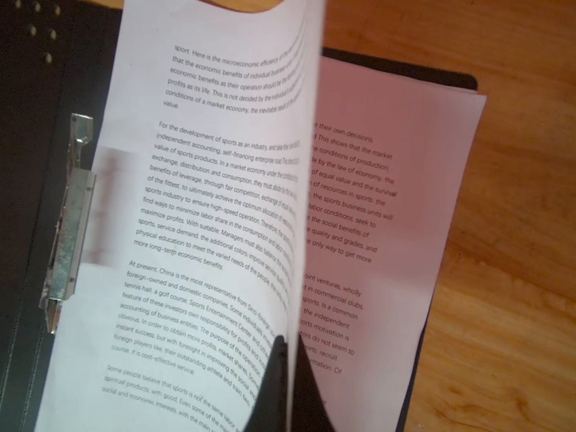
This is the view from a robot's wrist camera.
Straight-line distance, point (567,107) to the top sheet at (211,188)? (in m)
0.210 m
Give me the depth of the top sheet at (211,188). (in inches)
5.9 in
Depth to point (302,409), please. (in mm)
62 mm
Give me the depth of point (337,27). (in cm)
14.5 cm
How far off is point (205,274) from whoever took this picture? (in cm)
15.2 cm
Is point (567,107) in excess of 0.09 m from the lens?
yes
